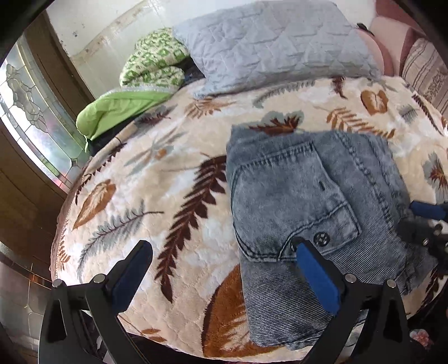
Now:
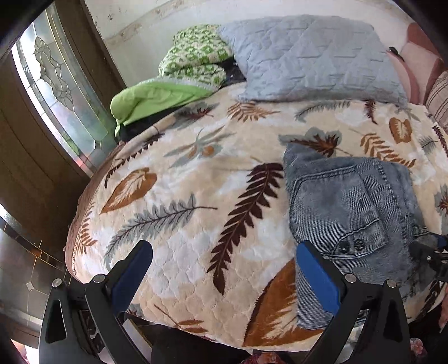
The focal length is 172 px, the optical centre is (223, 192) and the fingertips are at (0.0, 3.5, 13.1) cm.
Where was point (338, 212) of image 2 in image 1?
[291, 201]
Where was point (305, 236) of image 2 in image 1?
[246, 235]
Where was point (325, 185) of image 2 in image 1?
[272, 170]
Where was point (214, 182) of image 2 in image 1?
[162, 185]
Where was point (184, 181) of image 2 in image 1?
[135, 188]
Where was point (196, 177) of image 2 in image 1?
[145, 183]
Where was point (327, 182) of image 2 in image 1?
[275, 167]
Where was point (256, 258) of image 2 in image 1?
[201, 262]
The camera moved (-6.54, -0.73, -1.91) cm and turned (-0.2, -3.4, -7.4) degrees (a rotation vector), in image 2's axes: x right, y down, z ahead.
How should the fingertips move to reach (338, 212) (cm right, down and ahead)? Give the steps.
In image 1: (291, 201)
Lens distortion: too large to triangulate
Estimated depth: about 16.9 cm
Right of the camera: about 13.6 cm
Down from the camera: about 2.3 cm
Offset = (right, down, depth) - fingertips = (13.6, 2.3, 16.9) - (0.0, 3.5, 13.1) = (13.6, -1.2, 3.8) cm
Between the fingers? no
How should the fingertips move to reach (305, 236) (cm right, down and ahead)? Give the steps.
In image 1: (246, 235)
Lens distortion: too large to triangulate
Estimated depth: about 16.6 cm
Right of the camera: about 8.9 cm
Down from the camera: about 4.8 cm
Offset = (right, down, depth) - fingertips = (8.9, 4.8, 16.6) - (0.0, 3.5, 13.1) = (8.9, 1.3, 3.5) cm
Between the fingers? no
